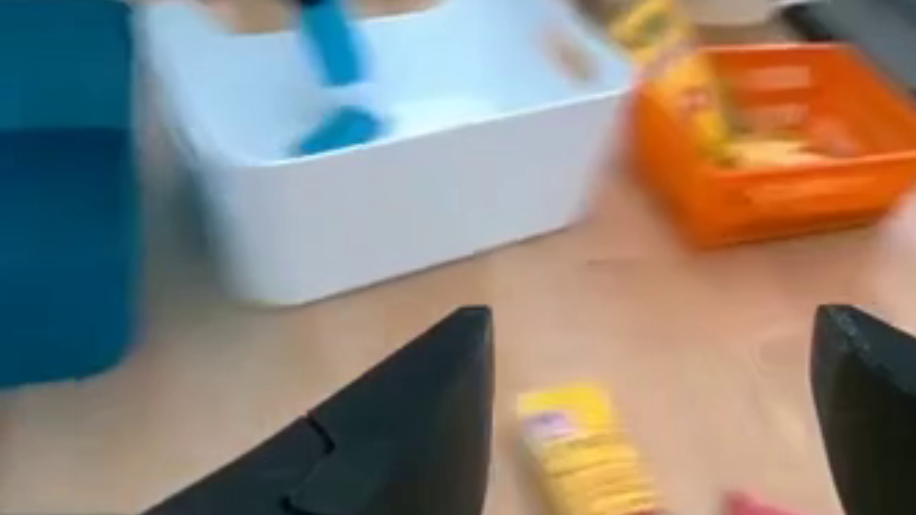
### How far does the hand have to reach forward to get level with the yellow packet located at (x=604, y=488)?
15.6 centimeters.

